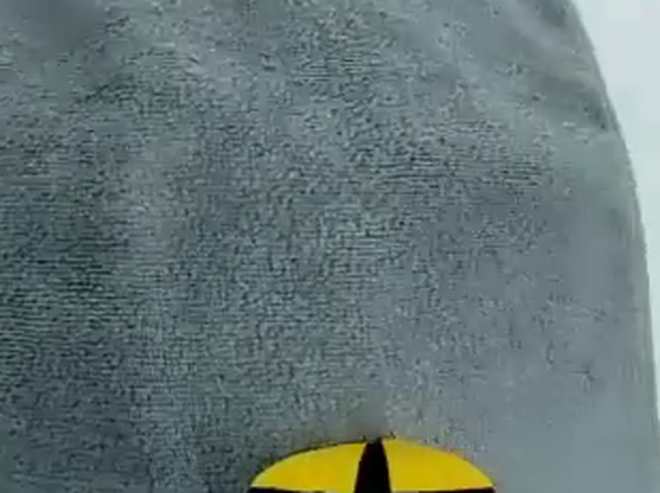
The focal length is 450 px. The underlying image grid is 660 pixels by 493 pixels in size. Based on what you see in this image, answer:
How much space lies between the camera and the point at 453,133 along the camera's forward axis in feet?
0.45

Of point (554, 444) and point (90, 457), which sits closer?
point (90, 457)

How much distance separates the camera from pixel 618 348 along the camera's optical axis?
144 millimetres

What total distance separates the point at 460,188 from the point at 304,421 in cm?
8.2

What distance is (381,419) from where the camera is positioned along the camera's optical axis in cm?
11.8

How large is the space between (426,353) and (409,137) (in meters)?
0.06

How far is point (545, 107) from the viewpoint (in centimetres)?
14.9

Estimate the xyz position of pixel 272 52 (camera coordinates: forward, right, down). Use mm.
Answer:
(125, -18, -58)

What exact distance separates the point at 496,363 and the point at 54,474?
0.13 m

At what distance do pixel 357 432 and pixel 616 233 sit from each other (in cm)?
12.3

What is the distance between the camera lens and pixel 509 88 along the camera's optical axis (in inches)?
5.74

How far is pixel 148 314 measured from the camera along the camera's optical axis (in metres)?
0.11

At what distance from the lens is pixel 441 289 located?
5.04 inches

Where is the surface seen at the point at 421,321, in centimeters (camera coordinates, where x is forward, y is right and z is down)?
(12.5, 2.6, 2.1)

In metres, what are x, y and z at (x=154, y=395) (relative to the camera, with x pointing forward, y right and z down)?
(0.104, -0.045, 0.038)

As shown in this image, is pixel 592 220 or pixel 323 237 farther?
pixel 592 220

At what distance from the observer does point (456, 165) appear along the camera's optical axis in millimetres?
135

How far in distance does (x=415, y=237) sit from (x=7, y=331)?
0.12 metres

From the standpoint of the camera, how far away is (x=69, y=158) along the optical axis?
10.7 cm

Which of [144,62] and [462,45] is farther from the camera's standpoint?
[462,45]

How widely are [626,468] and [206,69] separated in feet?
0.70
